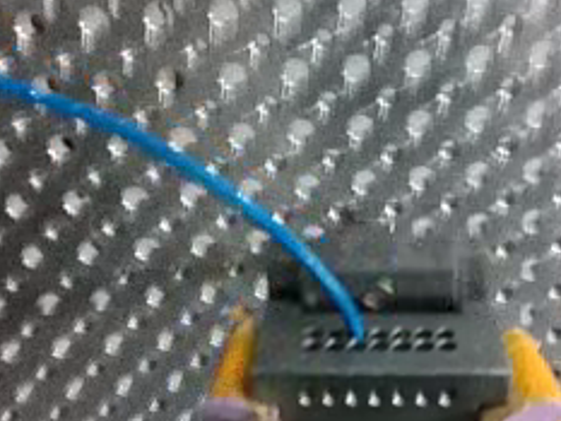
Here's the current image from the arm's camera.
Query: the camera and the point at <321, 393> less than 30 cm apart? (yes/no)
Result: yes
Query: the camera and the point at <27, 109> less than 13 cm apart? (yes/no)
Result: no
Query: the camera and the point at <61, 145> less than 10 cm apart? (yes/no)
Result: no
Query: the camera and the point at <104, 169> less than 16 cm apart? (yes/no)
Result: no
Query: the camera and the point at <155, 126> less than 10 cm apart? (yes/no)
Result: no
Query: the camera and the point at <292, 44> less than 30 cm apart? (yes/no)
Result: yes
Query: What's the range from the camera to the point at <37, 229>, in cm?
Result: 26.9 cm
